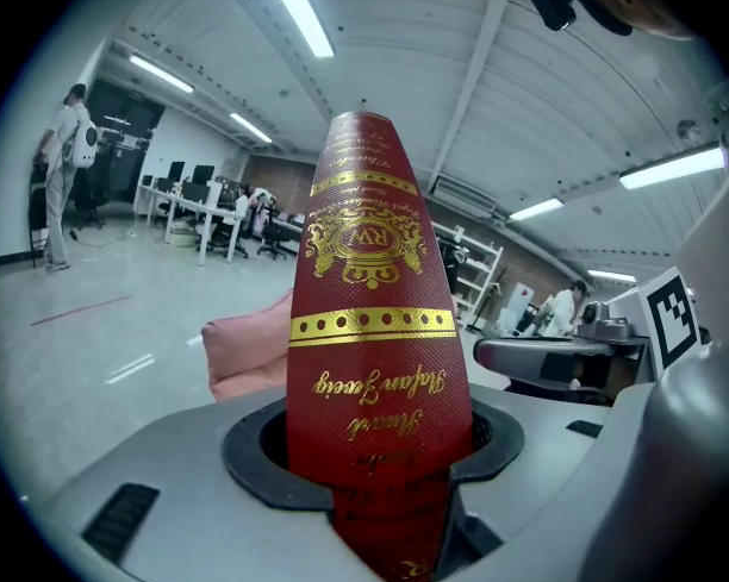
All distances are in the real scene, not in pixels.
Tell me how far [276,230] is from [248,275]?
1514 mm

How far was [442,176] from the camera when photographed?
2918 mm

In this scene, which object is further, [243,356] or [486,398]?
[243,356]

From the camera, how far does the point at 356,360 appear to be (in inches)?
2.51

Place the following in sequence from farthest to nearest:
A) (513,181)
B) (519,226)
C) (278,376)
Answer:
(519,226) > (513,181) > (278,376)

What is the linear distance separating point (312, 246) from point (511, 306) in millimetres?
4637

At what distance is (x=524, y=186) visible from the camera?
206.1 centimetres

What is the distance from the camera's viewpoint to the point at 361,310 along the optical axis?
0.224 feet

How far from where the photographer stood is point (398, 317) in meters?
0.068

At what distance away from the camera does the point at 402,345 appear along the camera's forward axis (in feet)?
0.214

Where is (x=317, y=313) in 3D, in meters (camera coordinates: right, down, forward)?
(-0.019, 0.009, 0.071)

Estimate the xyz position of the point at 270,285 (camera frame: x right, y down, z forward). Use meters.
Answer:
(-1.275, -0.082, 2.313)

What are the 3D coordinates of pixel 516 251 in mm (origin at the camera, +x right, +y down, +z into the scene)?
(3606, -948, 3464)

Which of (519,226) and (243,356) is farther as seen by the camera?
(519,226)

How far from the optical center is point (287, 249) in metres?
3.889

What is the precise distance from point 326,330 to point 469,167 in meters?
3.601

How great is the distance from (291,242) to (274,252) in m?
0.568

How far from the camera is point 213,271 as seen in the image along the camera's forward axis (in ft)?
6.212

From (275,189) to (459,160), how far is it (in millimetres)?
4225

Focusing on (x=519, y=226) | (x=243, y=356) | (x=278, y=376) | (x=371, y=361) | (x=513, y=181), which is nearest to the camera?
(x=371, y=361)

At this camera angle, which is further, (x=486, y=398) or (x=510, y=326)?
(x=510, y=326)

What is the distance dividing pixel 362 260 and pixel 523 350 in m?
0.129

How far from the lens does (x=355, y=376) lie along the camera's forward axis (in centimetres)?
6.2
